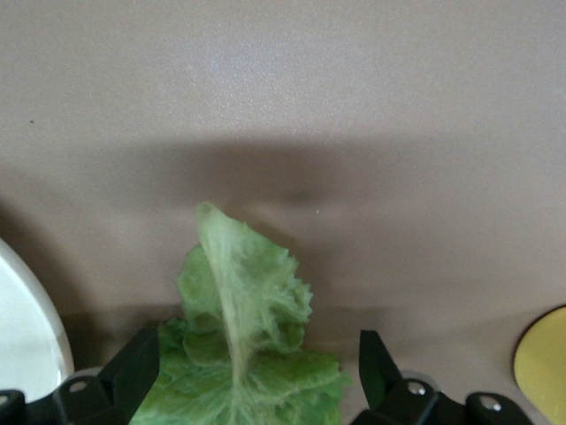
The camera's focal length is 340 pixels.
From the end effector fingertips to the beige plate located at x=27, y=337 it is 11.0 cm.
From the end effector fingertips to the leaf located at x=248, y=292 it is 3.7 cm.
